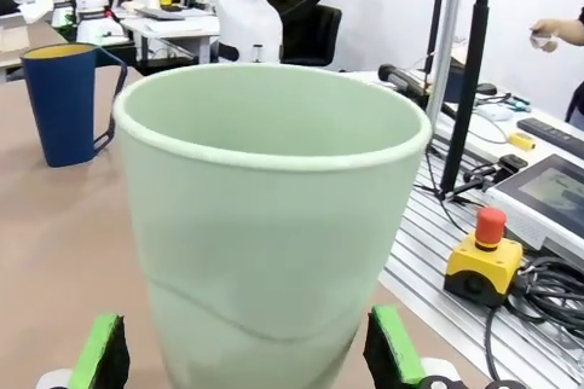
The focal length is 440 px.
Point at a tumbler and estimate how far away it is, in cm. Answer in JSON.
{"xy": [271, 266], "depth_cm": 9.5}
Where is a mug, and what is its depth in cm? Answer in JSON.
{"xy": [67, 102], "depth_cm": 39.3}
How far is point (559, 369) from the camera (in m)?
0.366
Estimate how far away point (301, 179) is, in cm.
8.3
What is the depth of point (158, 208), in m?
0.097
